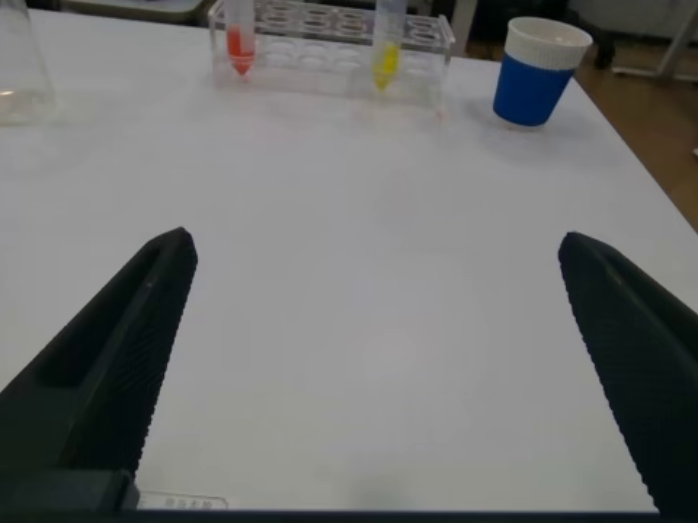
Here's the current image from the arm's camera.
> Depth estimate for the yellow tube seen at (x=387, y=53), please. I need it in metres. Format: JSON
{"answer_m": 0.469}
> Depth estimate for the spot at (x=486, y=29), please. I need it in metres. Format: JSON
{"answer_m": 2.968}
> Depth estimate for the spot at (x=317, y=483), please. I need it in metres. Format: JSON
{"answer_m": 0.219}
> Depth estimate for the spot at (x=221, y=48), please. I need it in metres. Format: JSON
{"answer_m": 0.519}
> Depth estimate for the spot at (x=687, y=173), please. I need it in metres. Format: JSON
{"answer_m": 1.971}
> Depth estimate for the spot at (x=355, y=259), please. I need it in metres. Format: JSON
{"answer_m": 0.331}
